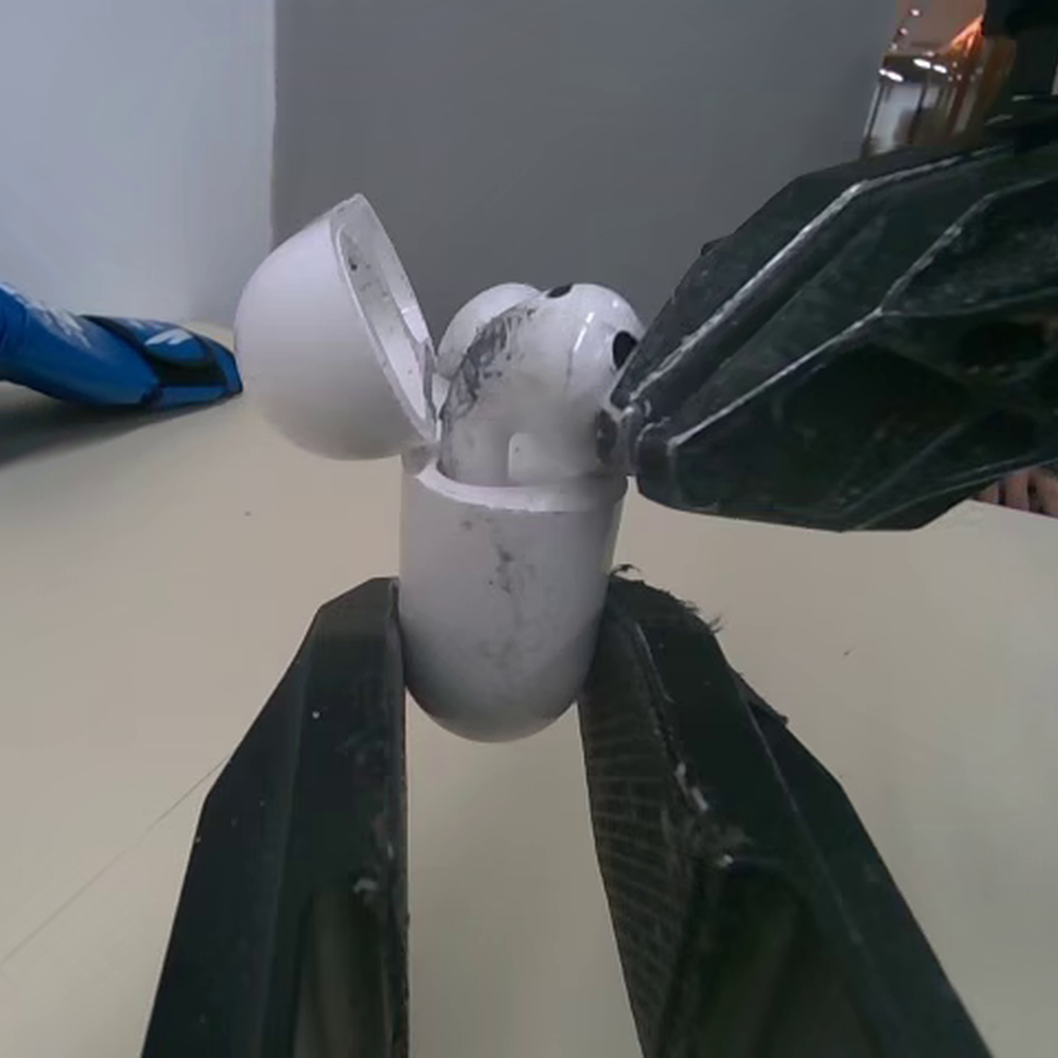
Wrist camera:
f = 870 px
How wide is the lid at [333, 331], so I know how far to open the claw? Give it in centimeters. 1.7 centimeters
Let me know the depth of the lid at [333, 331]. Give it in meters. 0.070 meters
